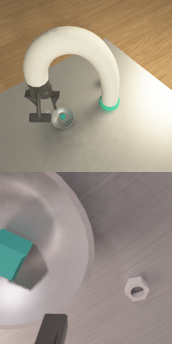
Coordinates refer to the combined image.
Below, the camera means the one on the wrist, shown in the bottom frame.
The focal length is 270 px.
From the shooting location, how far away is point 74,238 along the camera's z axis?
14.2 centimetres

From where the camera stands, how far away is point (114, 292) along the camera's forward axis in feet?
0.572

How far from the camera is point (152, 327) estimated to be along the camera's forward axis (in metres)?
0.187

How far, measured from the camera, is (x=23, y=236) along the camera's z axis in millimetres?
154

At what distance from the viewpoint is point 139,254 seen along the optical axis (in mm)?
160

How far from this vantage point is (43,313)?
0.153 meters

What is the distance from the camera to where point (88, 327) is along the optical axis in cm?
18.9

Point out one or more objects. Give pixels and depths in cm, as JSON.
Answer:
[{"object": "block", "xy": [6, 254], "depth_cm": 14.0}, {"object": "nut", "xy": [136, 293], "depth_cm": 17.0}]
